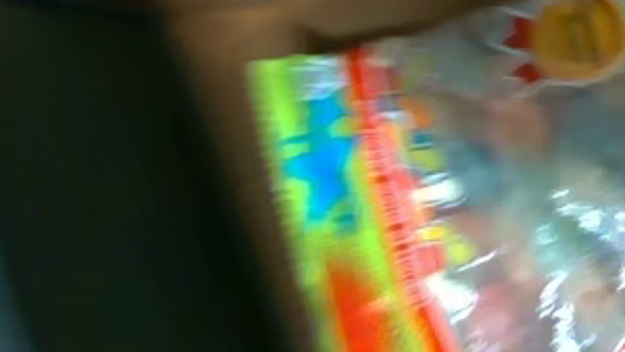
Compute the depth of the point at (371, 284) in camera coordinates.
16.9 cm
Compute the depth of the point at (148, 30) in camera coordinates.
20.6 cm
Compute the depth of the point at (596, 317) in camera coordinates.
14.0 cm
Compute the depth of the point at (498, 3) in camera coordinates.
16.3 cm
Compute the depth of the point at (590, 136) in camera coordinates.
13.9 cm
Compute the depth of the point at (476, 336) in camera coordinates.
15.4 cm
